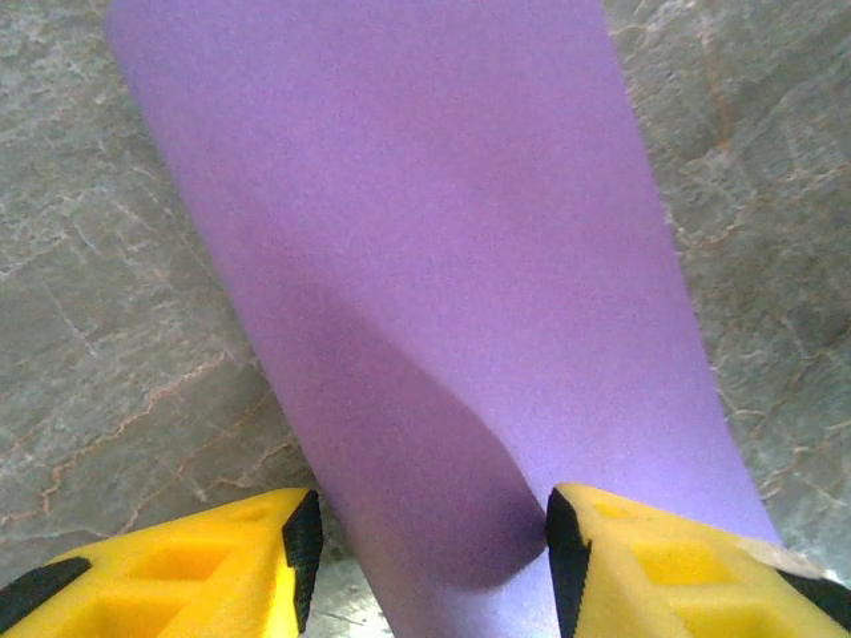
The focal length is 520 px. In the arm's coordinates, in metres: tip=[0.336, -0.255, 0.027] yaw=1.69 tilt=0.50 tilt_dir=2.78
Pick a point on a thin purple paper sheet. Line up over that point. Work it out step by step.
Thin purple paper sheet: pixel (415, 180)
Spot straight below the gripper: (416, 499)
Offset right in the image ≈ 0.001 m
Offset up in the image ≈ 0.061 m
Image right, in the arm's axes = (cos(yaw), sin(yaw)) = (cos(1.69), sin(1.69)) = (-0.119, 0.993)
Image up, in the arm's axes = (-sin(yaw), cos(yaw)) = (-0.993, -0.119)
Move = offset right * image right + offset up * image up = 0.001 * (-0.119, 0.993) + 0.061 * (-0.993, -0.119) = (-0.061, -0.006) m
Target = tip + move = (0.336, -0.255) + (-0.061, -0.006) = (0.275, -0.261) m
Length of the move = sqrt((-0.061)^2 + (-0.006)^2) = 0.061 m
Lined up before the move (within 0.02 m)? 0.061 >= 0.02, so no
